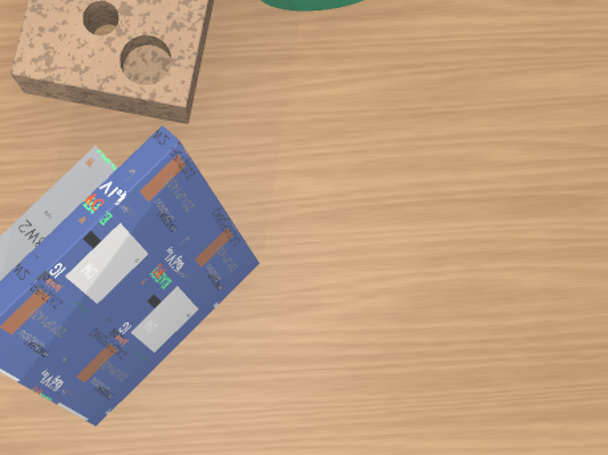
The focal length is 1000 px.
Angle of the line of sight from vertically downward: 9 deg
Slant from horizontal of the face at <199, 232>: 68 deg
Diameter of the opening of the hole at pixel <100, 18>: 1.7 centimetres
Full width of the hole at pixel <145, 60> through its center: 2.4 centimetres
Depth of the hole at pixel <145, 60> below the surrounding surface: 1.5 centimetres
